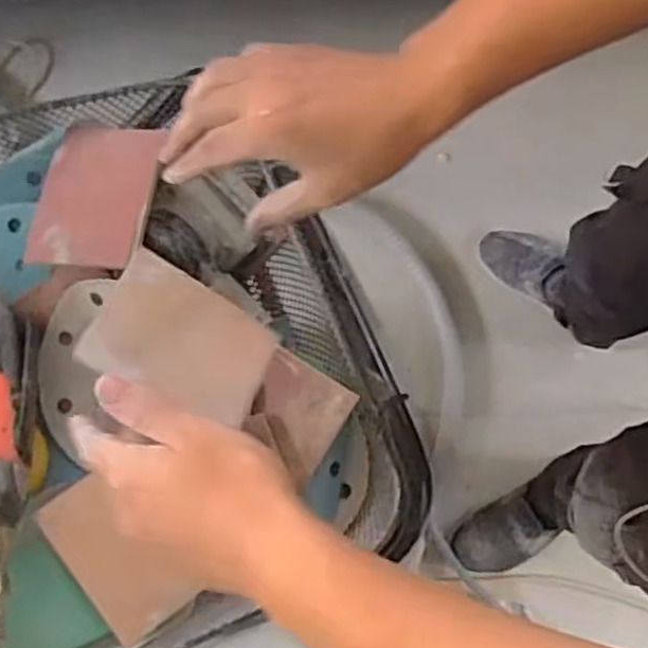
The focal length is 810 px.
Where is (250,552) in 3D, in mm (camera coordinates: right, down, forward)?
(-33, 101, 355)

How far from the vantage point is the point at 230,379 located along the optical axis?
48.5 centimetres

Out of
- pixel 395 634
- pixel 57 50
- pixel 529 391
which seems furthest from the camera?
pixel 57 50

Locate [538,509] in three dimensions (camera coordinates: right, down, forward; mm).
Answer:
(316, 274, 1185)

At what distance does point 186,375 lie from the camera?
18.80 inches

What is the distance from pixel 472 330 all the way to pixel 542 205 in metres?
0.26

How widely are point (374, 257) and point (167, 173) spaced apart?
85.4 cm

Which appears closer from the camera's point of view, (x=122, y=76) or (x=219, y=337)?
(x=219, y=337)

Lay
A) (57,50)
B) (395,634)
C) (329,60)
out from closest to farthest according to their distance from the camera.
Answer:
(395,634) < (329,60) < (57,50)

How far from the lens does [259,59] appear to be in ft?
1.50

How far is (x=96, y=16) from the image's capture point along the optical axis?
4.641 ft

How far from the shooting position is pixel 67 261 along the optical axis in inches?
20.25

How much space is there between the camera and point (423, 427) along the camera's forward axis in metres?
1.27

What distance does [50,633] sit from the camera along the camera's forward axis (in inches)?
19.08

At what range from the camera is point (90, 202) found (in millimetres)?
532

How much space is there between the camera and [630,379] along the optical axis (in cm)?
130.2

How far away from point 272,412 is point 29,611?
0.19 metres

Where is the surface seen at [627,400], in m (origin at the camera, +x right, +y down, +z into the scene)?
(0.487, 0.123, 1.296)

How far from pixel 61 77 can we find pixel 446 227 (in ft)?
2.44

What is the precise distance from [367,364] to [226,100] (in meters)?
0.19

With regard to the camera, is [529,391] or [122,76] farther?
[122,76]

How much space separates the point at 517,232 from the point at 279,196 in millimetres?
969

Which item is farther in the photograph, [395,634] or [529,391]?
[529,391]
